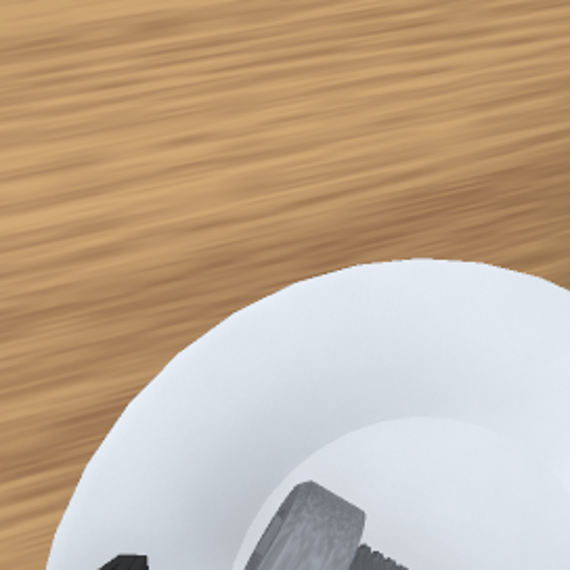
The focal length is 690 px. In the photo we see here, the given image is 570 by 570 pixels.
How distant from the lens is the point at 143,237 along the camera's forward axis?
0.174 m

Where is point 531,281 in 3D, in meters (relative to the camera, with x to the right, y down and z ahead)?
(0.057, -0.001, 0.154)

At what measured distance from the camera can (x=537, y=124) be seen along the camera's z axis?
0.597ft

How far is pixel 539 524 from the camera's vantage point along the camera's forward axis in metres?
0.161

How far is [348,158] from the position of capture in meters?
0.179

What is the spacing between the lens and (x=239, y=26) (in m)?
0.183

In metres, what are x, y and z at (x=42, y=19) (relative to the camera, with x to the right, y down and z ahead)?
(-0.057, -0.064, 0.182)

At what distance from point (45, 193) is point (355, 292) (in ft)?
0.257

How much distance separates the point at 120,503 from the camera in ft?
0.482

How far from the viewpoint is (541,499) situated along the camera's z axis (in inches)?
6.37

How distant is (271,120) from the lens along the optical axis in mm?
180
